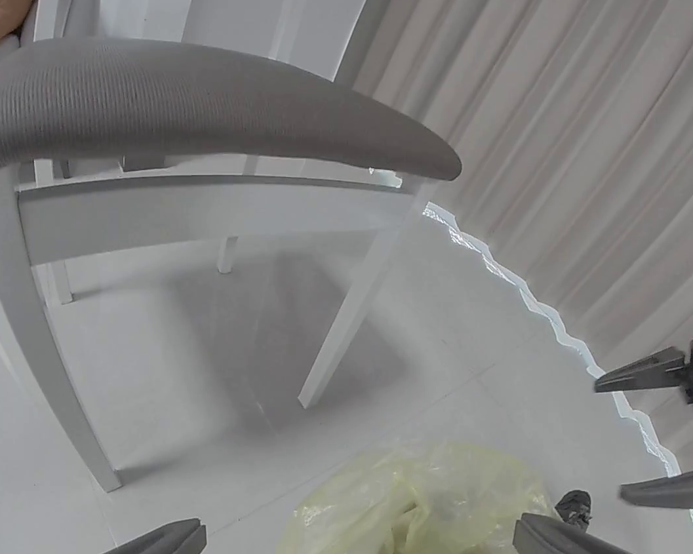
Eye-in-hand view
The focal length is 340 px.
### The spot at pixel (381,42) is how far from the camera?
174.4 centimeters

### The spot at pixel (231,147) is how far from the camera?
17.7 centimeters

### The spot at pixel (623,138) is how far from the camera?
102.8 centimeters

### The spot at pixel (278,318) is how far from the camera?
69.7 centimeters

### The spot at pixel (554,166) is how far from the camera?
122.8 centimeters

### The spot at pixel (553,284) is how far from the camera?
126.1 centimeters

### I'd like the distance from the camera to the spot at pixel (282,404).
53.6 centimeters

